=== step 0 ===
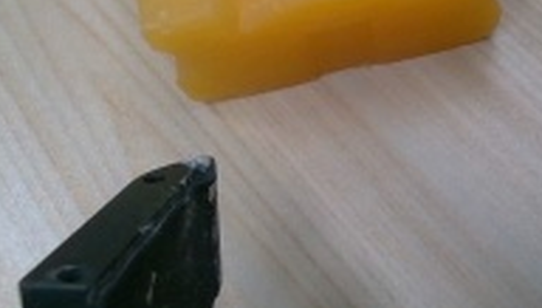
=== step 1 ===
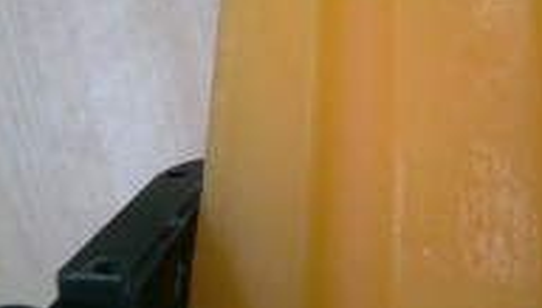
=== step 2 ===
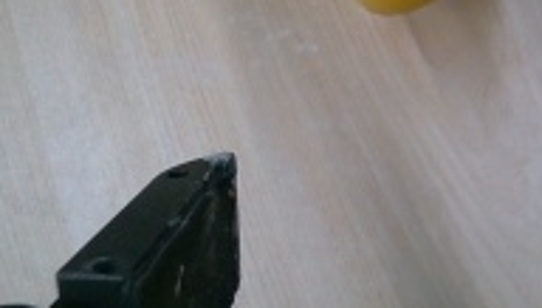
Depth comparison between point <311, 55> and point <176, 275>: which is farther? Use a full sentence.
Of point <311, 55> and point <176, 275>, the one with the larger depth is point <311, 55>.
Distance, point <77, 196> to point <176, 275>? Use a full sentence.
In the real scene, point <77, 196> and point <176, 275> are separated by 13.7 cm, point to point.
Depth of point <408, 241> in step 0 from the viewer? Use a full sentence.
Point <408, 241> in step 0 appears at a camera distance of 12.0 cm.
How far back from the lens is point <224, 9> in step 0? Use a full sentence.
The distance between the lens and point <224, 9> in step 0 is 11.4 cm.
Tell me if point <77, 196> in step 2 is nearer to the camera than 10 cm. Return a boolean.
false
